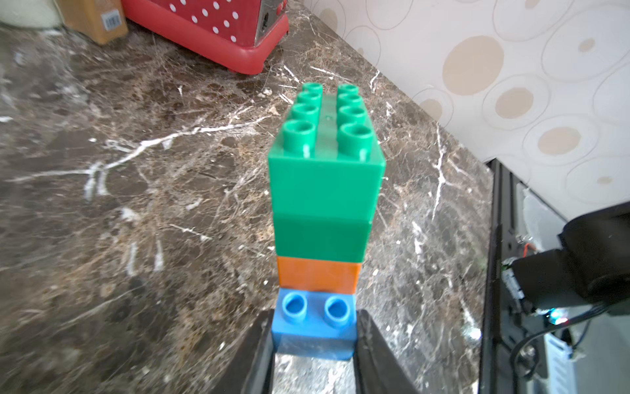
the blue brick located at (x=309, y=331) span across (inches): 1.2
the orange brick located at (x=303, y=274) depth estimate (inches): 3.3
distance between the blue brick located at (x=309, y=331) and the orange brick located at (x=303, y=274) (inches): 0.7
